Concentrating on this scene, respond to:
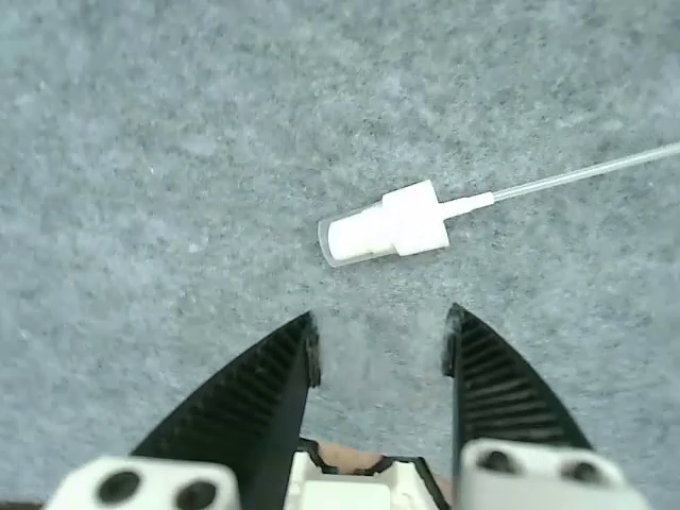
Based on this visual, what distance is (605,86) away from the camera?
0.482ft

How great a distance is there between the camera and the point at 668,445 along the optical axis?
0.24 metres

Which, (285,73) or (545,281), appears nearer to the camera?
(285,73)

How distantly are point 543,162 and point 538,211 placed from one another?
0.061 feet

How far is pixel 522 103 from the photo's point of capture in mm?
150

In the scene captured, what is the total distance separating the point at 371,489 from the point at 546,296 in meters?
0.12

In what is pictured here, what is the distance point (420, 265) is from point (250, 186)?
0.07m

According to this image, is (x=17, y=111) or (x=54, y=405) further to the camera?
(x=54, y=405)

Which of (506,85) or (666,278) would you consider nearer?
(506,85)

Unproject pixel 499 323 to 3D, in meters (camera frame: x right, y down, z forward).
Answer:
(0.065, 0.028, 0.196)

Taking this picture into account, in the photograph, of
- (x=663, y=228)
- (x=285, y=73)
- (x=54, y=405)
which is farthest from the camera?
(x=54, y=405)

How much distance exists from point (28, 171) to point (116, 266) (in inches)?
1.75

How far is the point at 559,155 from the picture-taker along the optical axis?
0.16 metres

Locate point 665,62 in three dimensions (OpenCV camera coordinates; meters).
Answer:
(0.097, -0.057, 0.143)

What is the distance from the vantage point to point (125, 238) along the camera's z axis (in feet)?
0.59

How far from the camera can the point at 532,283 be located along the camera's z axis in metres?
0.18

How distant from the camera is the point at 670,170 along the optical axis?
160 mm

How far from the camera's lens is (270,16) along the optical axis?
139 mm

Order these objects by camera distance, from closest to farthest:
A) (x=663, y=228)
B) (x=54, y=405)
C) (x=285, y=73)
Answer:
(x=285, y=73) → (x=663, y=228) → (x=54, y=405)

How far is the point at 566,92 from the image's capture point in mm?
148

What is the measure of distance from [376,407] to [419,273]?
76 millimetres

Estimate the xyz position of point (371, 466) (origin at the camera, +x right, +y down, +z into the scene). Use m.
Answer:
(0.016, 0.108, 0.245)

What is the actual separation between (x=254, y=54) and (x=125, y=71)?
41mm
